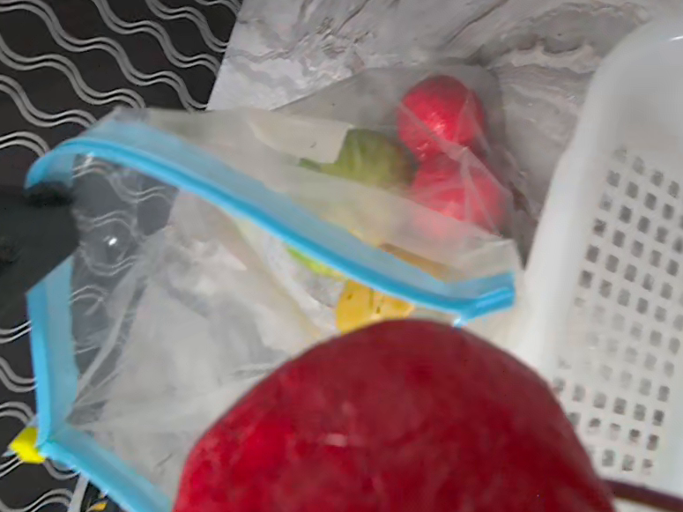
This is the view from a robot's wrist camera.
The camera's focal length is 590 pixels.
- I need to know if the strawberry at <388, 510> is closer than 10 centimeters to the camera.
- Yep
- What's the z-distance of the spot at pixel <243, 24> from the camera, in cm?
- Close to 66.1 centimeters.
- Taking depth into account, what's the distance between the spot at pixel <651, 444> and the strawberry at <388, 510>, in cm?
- About 26.4 centimeters, straight-line.
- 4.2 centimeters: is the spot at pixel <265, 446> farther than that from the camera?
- Yep
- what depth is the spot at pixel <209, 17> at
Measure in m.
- The camera is 0.729 meters from the spot at pixel <209, 17>.
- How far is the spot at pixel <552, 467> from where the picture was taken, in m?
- It's about 0.066 meters away.
